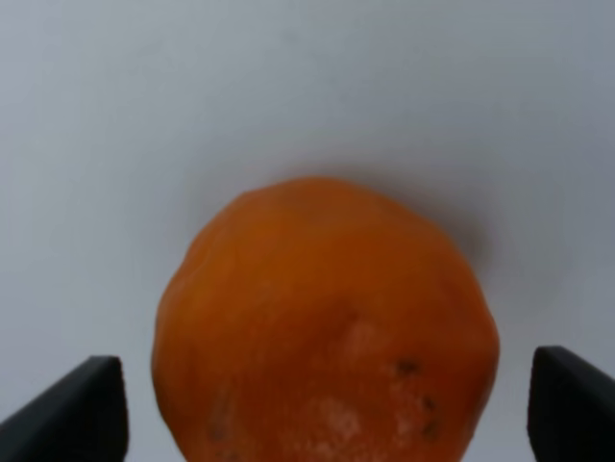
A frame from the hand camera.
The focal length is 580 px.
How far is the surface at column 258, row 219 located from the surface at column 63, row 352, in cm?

About 8.7 cm.

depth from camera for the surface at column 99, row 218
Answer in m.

About 0.153 m.

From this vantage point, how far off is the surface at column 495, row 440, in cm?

About 17.7 cm.

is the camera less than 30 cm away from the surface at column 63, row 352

Yes.

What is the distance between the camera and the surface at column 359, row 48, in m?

About 0.136 m.

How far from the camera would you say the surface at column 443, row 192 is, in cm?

About 14.8 cm.

